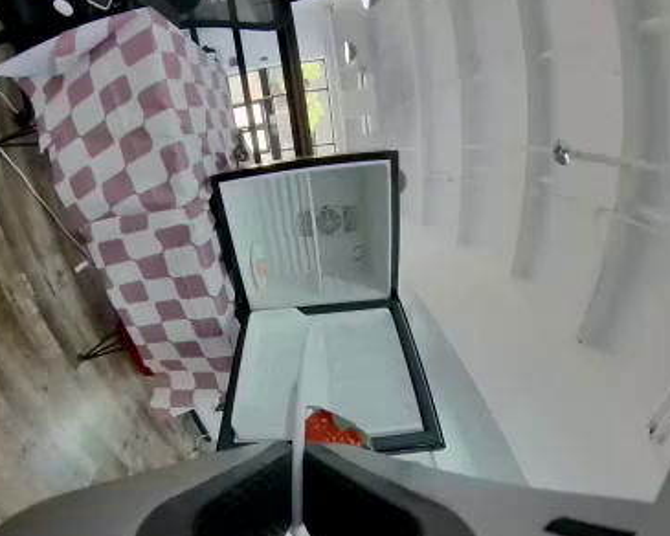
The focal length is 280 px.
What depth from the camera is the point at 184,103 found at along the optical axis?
0.573 metres

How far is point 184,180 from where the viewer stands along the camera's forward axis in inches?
21.82

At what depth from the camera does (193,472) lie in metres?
0.064

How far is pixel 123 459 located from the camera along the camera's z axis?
0.876 m

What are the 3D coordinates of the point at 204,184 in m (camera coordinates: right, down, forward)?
(-0.327, -0.224, 0.661)

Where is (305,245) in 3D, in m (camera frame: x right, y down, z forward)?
(-0.099, -0.080, 0.949)

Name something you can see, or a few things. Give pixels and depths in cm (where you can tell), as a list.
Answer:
- plate (300,476): 8.8 cm
- strawberry (335,434)

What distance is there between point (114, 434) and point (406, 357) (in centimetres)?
129.9

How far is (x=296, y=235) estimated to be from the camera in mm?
932

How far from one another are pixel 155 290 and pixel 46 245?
2.093ft

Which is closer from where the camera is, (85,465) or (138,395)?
(85,465)

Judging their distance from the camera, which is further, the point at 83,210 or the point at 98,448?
the point at 98,448

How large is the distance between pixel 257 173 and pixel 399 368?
0.568 metres

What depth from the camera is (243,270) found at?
0.759m

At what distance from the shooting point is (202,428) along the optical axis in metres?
1.576

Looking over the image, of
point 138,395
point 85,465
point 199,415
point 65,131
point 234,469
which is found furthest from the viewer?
point 199,415

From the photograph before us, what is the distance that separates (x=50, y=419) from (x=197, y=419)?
1088mm

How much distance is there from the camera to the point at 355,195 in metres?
0.894
